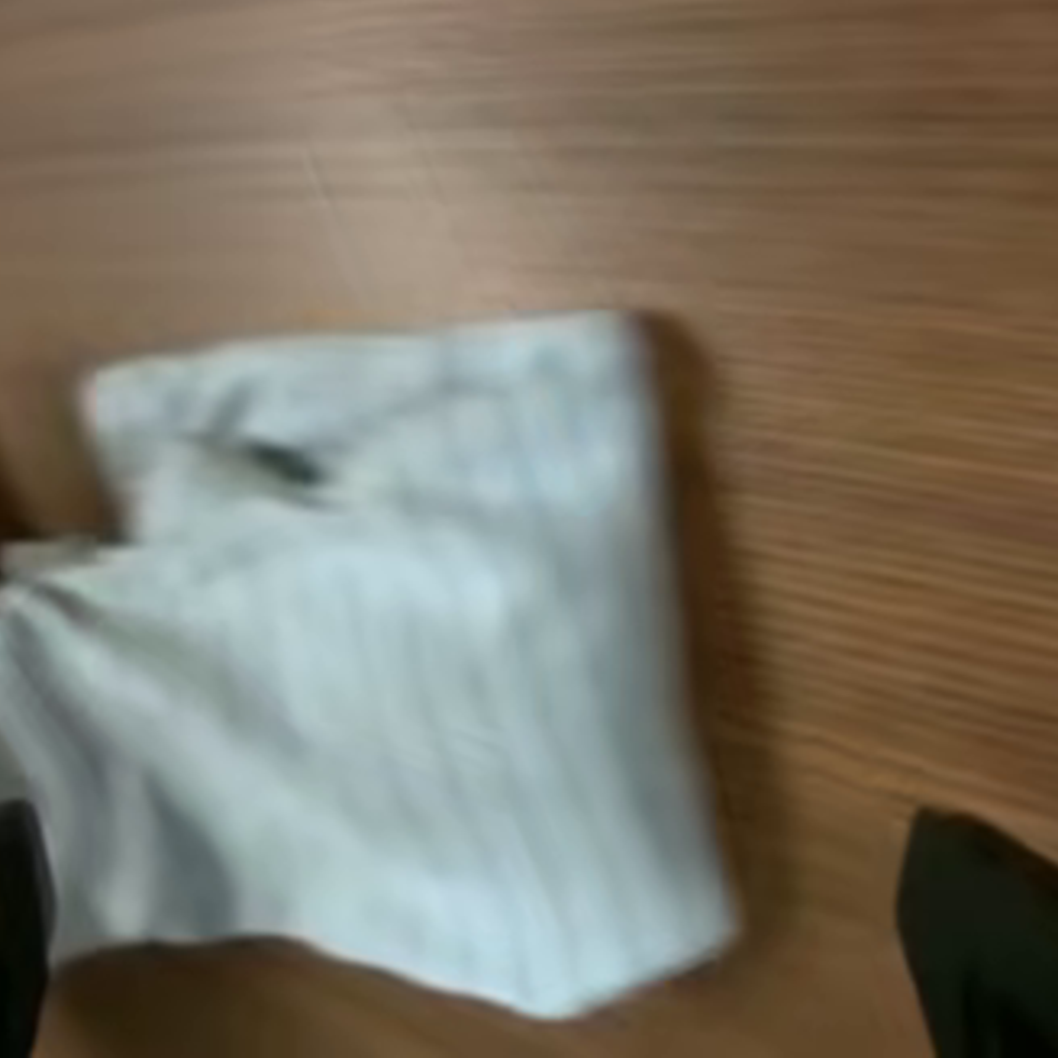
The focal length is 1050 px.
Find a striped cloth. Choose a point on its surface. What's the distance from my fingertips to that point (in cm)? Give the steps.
Where the fingertips would meet: pixel (498, 857), depth ≈ 9.5 cm
Striped cloth: pixel (320, 701), depth ≈ 20.8 cm
Forward = object depth − fingertip depth = 20.8 − 9.5 = 11.3 cm
Right of the fingertips ≈ -3.5 cm
Down from the fingertips ≈ 1.0 cm
Straight-line distance = √(forward² + right² + down²) = √(11.3² + (-3.5)² + 1.0²) = 11.9 cm
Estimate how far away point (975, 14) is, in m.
0.155
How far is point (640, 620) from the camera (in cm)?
18.2
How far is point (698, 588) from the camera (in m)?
0.184
